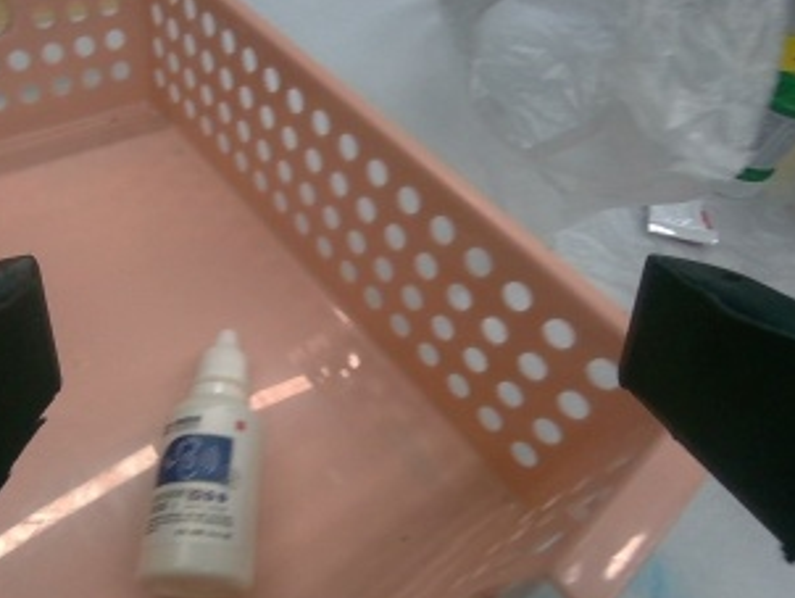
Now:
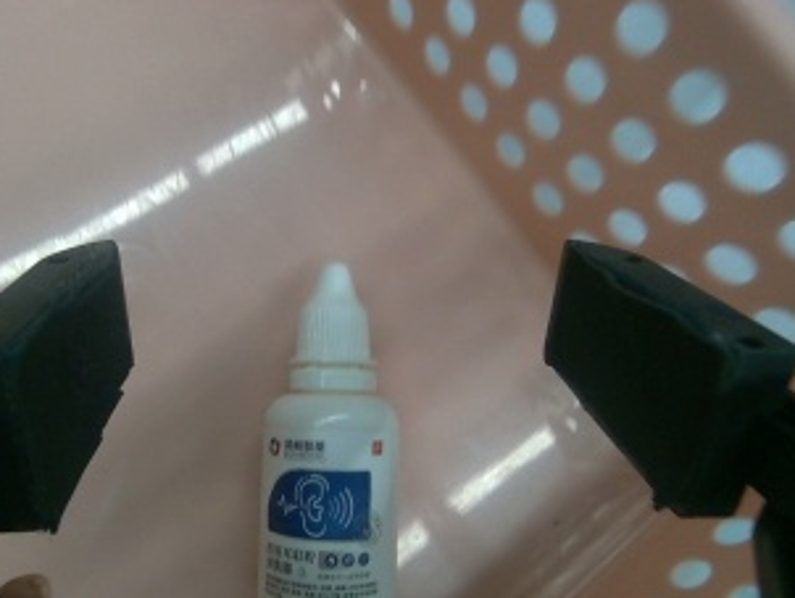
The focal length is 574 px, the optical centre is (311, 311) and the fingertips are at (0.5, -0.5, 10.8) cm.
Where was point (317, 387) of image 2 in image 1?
[203, 393]
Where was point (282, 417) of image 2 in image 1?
[176, 410]
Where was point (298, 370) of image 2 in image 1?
[194, 386]
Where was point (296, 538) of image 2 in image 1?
[173, 483]
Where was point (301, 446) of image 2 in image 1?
[185, 421]
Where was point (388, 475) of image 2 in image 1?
[248, 447]
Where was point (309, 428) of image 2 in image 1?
[192, 409]
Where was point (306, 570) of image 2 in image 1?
[177, 503]
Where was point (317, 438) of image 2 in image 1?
[196, 414]
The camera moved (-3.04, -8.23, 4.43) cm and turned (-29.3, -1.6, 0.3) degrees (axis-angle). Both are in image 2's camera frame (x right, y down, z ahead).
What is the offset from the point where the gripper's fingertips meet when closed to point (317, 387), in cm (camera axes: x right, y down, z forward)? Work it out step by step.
Match in image 1: (203, 393)
Lens distortion: small
With the camera's turn undone = (203, 393) rotated by (29.3, 1.6, -0.3) degrees = (213, 90)
Shift in y = 90 − 387 = -297 px
Pixels from centre = 90 − 311 = -221 px
Depth = (focal length × move down − pixels from centre × move ahead) / shift = (574 × (-8.23) − (-221) × 4.43) / (-297) = (-4724.02 − (-979.03)) / (-297) = -3744.99 / (-297) = 12.6 cm
Right of the camera = (x − centre x) × depth / focal length = (317 − 311) × 12.6 / 574 = 0.1 cm
Down from the camera = (y − centre y) × depth / focal length = (387 − 311) × 12.6 / 574 = 1.7 cm
From the fingertips = (right, down, depth) − fingertips = (0.1, 1.7, 12.6) − (0.5, -0.5, 10.8) = (-0.4, 2.2, 1.8) cm
If I closed now, would that point be between the fingertips? no
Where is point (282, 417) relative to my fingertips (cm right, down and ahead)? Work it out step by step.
Match in image 1: (176, 410)
Lens distortion: small
With the camera's turn undone = (176, 410) rotated by (29.3, 1.6, -0.3) degrees = (187, 109)
Shift in y = 109 − 417 = -308 px
Pixels from centre = 109 − 311 = -202 px
Depth = (focal length × move down − pixels from centre × move ahead) / shift = (574 × (-8.23) − (-202) × 4.43) / (-308) = (-4724.02 − (-894.86)) / (-308) = -3829.16 / (-308) = 12.4 cm
Right of the camera = (x − centre x) × depth / focal length = (282 − 311) × 12.4 / 574 = -0.6 cm
Down from the camera = (y − centre y) × depth / focal length = (417 − 311) × 12.4 / 574 = 2.3 cm
From the fingertips = (right, down, depth) − fingertips = (-0.6, 2.3, 12.4) − (0.5, -0.5, 10.8) = (-1.1, 2.8, 1.6) cm
If I closed now, would that point be between the fingertips? no
